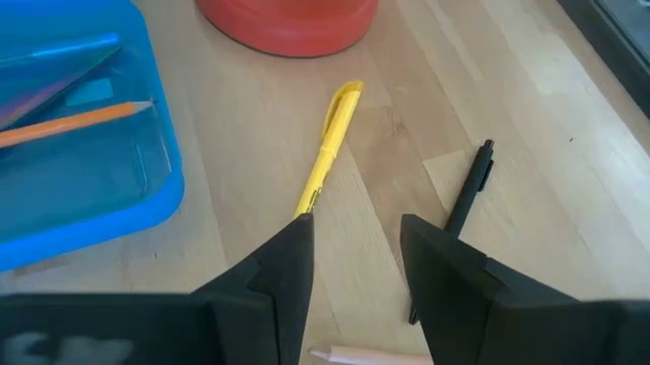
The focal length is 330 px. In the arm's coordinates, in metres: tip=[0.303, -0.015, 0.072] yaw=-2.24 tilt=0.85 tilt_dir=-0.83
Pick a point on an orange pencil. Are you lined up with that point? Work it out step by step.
Orange pencil: at (53, 127)
Where the gripper would land, going straight down: (316, 283)
Offset right in the picture ≈ -0.143 m
Offset up in the picture ≈ 0.070 m
Picture right, in the arm's axes = (cos(yaw), sin(yaw)) = (cos(-2.24), sin(-2.24)) = (-0.620, -0.784)
Picture up, in the arm's axes = (-sin(yaw), cos(yaw)) = (0.784, -0.620)
Move = offset right × picture right + offset up × picture up = -0.143 × (-0.620, -0.784) + 0.070 × (0.784, -0.620) = (0.144, 0.069) m
Target = tip + move = (0.303, -0.015) + (0.144, 0.069) = (0.447, 0.054) m
Distance to move = √(0.144² + 0.069²) = 0.160 m
Lined up (within 0.02 m)? 0.160 ≥ 0.02, so no
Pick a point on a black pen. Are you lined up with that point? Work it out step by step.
Black pen: at (481, 166)
Where the gripper would land, going straight down: (316, 283)
Offset right in the picture ≈ 0.114 m
Offset up in the picture ≈ 0.082 m
Picture right, in the arm's axes = (cos(yaw), sin(yaw)) = (cos(-2.24), sin(-2.24)) = (-0.620, -0.784)
Picture up, in the arm's axes = (-sin(yaw), cos(yaw)) = (0.784, -0.620)
Move = offset right × picture right + offset up × picture up = 0.114 × (-0.620, -0.784) + 0.082 × (0.784, -0.620) = (-0.006, -0.140) m
Target = tip + move = (0.303, -0.015) + (-0.006, -0.140) = (0.297, -0.155) m
Distance to move = √((-0.006)² + (-0.140)²) = 0.140 m
Lined up (within 0.02 m)? 0.140 ≥ 0.02, so no
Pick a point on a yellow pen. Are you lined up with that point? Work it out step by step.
Yellow pen: at (343, 102)
Where the gripper would land, going straight down: (316, 283)
Offset right in the picture ≈ 0.015 m
Offset up in the picture ≈ 0.118 m
Picture right, in the arm's axes = (cos(yaw), sin(yaw)) = (cos(-2.24), sin(-2.24)) = (-0.620, -0.784)
Picture up, in the arm's axes = (-sin(yaw), cos(yaw)) = (0.784, -0.620)
Move = offset right × picture right + offset up × picture up = 0.015 × (-0.620, -0.784) + 0.118 × (0.784, -0.620) = (0.083, -0.085) m
Target = tip + move = (0.303, -0.015) + (0.083, -0.085) = (0.386, -0.100) m
Distance to move = √(0.083² + (-0.085)²) = 0.119 m
Lined up (within 0.02 m)? 0.119 ≥ 0.02, so no
